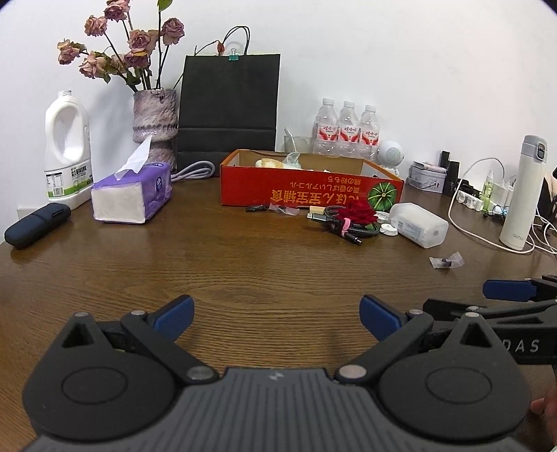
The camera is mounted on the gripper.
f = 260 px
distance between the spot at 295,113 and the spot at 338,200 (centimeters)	39
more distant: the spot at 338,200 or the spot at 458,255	spot at 338,200
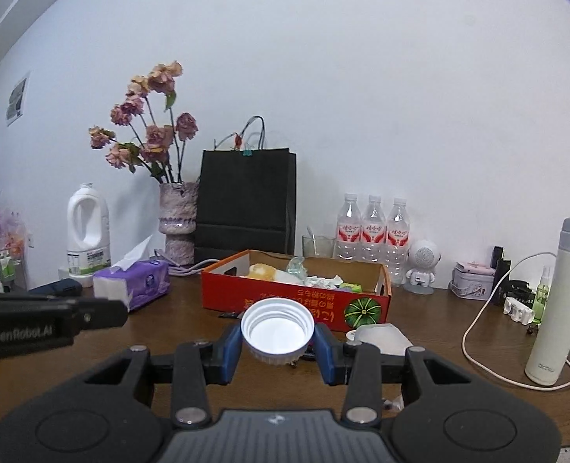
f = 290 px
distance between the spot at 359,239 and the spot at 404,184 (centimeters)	20
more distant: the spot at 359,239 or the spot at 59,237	spot at 59,237
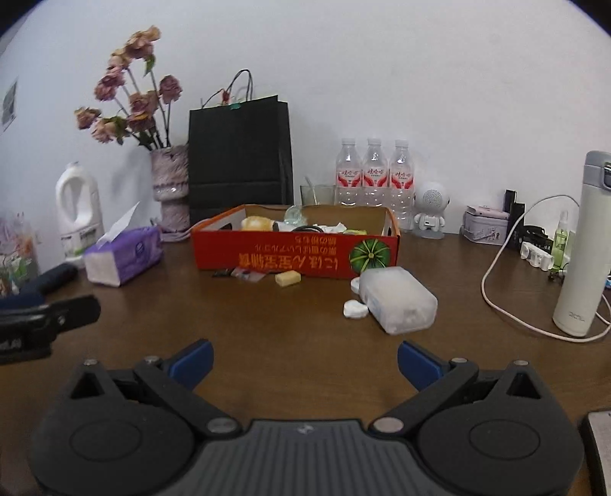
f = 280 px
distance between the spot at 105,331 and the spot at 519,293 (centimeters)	60
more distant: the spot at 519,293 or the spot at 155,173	spot at 155,173
